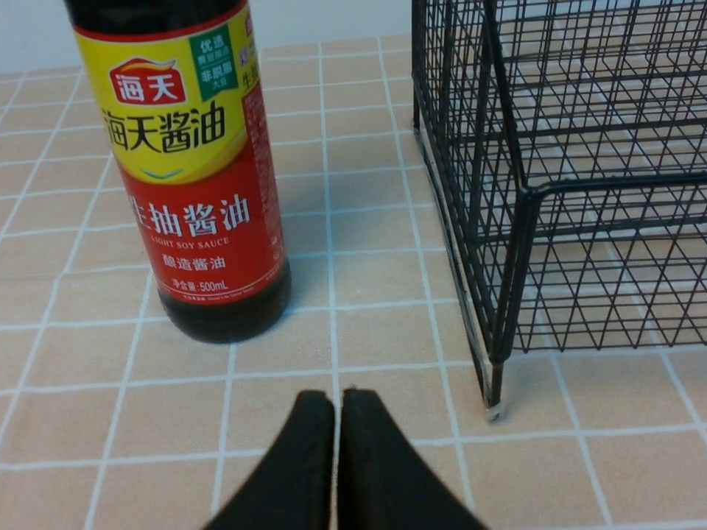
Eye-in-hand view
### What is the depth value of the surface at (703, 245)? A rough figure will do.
35 cm

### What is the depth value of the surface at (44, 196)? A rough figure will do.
42 cm

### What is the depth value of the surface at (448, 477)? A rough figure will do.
26 cm

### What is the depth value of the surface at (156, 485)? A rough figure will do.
26 cm

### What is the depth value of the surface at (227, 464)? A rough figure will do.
27 cm

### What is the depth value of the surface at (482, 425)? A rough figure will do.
27 cm

